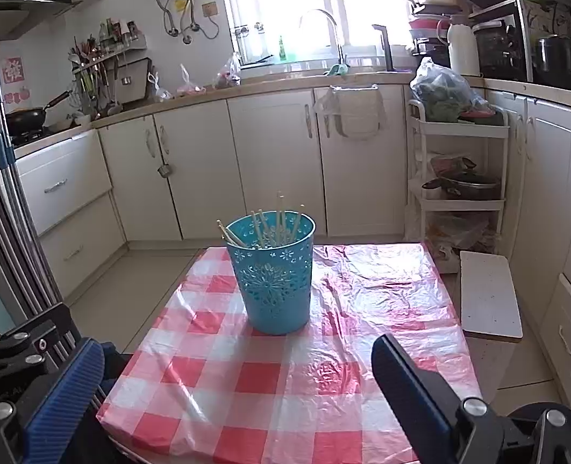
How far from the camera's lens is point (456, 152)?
1218 mm

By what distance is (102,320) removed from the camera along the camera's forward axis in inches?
47.55

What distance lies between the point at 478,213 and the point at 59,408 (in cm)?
143.4

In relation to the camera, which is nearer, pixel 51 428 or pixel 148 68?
pixel 51 428

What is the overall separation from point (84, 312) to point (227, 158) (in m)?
0.957

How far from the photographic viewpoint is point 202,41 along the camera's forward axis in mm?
1669

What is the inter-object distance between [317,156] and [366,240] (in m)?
0.451

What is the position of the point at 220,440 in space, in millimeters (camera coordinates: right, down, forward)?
(-68, 241, 322)

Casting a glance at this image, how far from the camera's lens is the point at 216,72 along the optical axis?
172.3 centimetres

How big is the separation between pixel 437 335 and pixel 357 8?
1.814 metres

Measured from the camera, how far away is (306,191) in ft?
4.750

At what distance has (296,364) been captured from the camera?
1.420 ft

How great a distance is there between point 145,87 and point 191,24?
480mm

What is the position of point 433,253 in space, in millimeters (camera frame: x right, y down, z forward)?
(590, 78, 1217)

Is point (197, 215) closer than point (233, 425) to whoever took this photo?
No

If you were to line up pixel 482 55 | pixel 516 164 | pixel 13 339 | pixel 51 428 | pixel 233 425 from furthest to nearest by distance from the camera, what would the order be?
pixel 482 55, pixel 516 164, pixel 233 425, pixel 13 339, pixel 51 428

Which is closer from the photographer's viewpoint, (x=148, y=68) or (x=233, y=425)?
(x=233, y=425)

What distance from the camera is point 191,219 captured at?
160.8 cm

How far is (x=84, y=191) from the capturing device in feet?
4.447

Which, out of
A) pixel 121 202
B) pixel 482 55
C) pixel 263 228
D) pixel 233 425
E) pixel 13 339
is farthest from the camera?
pixel 121 202

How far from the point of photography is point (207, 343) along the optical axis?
484mm

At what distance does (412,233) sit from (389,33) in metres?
1.176

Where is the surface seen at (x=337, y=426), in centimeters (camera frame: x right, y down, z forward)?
(6.7, 22.0, 33.1)
